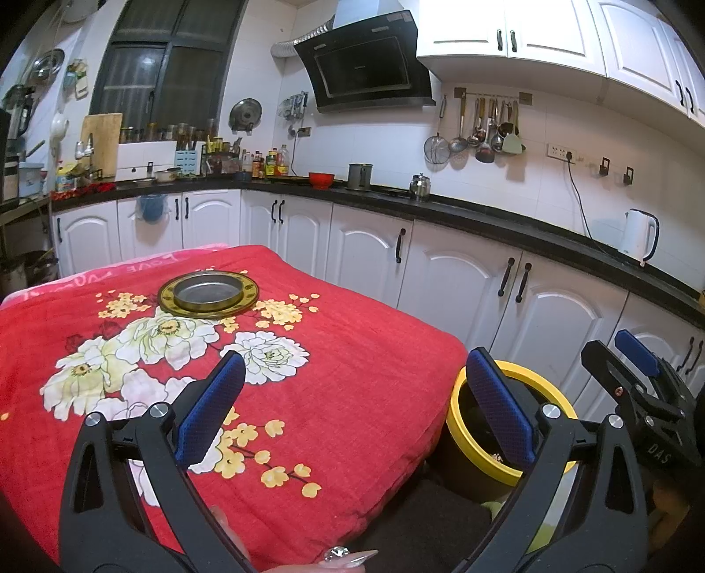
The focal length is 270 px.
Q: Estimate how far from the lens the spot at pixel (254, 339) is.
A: roughly 0.364 metres
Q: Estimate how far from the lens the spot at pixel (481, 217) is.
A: roughly 0.861 metres
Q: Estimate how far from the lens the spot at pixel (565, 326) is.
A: roughly 0.637 metres
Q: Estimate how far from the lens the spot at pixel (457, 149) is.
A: roughly 1.231 metres
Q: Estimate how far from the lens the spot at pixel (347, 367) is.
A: roughly 0.343 metres
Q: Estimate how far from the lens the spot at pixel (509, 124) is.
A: roughly 0.990 metres
